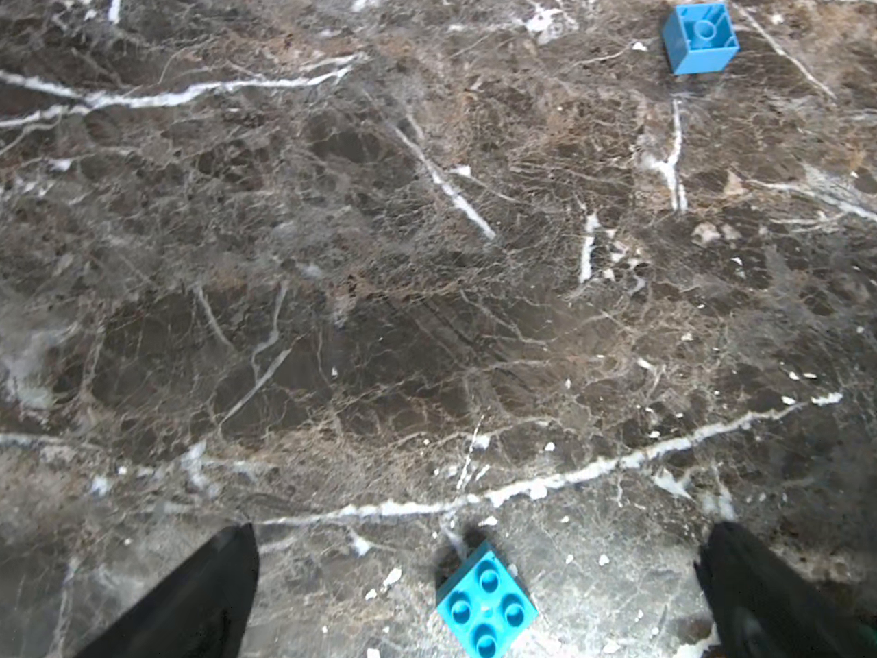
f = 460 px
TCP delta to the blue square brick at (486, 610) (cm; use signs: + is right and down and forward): (+1, +12, +5)
